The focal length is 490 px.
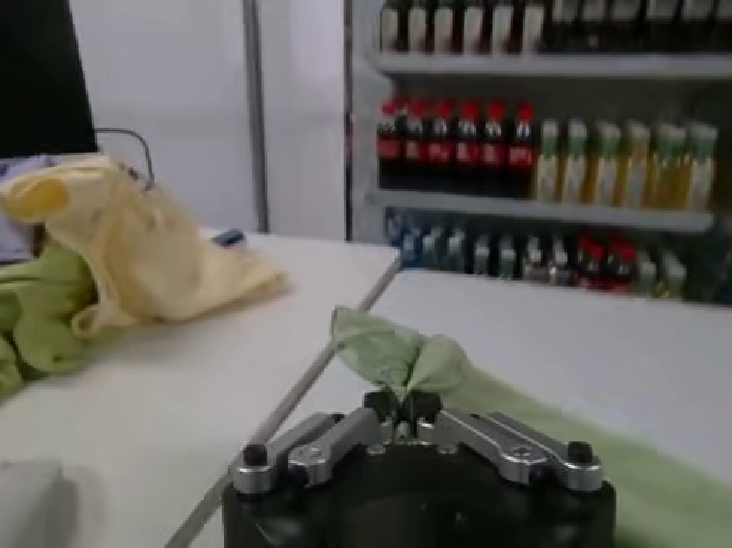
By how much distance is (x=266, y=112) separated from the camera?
2161 mm

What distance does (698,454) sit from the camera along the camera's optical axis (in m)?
0.322

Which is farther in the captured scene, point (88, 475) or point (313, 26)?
point (313, 26)

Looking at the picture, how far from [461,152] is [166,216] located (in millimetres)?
968

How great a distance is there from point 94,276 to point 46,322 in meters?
0.053

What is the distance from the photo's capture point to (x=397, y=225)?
161.1 centimetres

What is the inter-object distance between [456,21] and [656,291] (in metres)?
0.880

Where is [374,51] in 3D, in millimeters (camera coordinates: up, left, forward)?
(597, -25, 1325)

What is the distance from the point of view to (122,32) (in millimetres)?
2176

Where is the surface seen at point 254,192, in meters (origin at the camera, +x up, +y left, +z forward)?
(0.369, 0.508, 2.252)

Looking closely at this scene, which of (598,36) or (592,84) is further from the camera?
(592,84)

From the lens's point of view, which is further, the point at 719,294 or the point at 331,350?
the point at 719,294

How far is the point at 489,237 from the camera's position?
149.1 centimetres

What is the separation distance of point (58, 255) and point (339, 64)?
1817 mm

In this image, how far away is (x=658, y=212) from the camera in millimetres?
1211

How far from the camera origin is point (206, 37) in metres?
2.089

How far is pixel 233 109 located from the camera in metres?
2.159
